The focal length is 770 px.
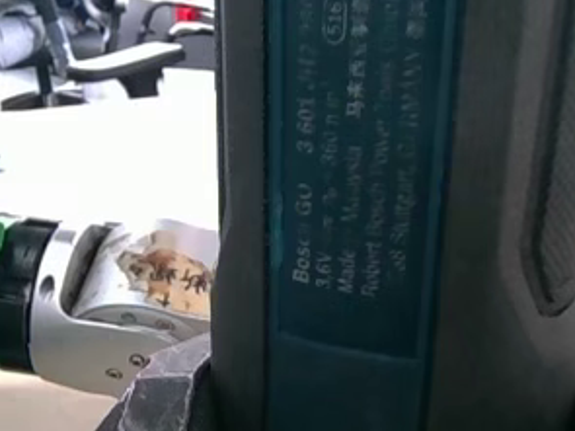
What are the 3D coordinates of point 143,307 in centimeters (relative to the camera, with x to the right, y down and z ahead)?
(-4.5, 2.9, 24.7)

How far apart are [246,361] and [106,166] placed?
52.4 centimetres

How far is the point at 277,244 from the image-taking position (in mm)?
66

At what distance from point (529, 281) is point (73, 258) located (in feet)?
0.708

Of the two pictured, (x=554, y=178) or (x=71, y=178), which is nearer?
(x=554, y=178)

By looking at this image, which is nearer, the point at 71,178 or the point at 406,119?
the point at 406,119

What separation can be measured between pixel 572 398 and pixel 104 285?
0.201 metres

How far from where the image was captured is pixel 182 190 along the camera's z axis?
53.5 centimetres

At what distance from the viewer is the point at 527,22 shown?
0.191 ft

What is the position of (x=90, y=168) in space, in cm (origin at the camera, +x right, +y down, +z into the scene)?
(-14.2, -3.4, 57.3)

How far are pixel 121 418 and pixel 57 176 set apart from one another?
1.677ft

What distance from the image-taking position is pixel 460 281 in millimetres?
62

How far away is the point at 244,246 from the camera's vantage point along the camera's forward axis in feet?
0.223

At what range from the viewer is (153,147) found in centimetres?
61.7

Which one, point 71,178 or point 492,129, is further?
point 71,178

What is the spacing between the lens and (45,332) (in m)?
0.252

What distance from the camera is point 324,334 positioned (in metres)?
0.066

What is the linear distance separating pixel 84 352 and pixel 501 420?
8.03 inches

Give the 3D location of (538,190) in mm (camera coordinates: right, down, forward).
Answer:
(20, -2, 62)

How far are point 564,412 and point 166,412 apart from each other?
3.8cm

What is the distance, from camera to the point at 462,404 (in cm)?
6.5
